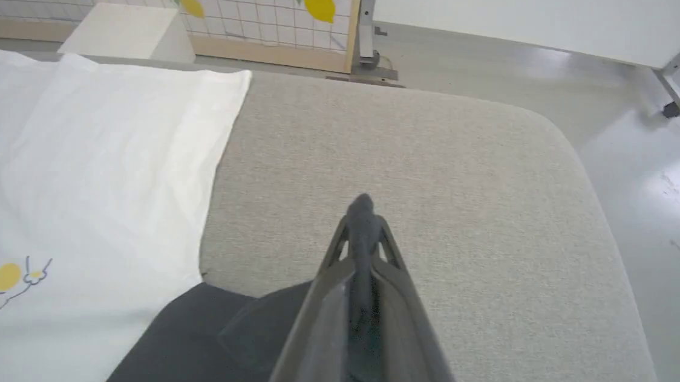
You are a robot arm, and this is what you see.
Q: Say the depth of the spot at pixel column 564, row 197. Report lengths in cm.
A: 34.0 centimetres
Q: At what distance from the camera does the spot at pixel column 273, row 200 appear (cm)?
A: 29.2 centimetres
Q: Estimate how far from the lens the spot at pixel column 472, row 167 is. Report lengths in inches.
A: 13.5 inches
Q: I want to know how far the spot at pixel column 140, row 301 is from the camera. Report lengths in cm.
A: 23.7 centimetres
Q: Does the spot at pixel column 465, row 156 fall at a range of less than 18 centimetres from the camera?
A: No
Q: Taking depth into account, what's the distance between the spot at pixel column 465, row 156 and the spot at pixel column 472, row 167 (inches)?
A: 0.6 inches
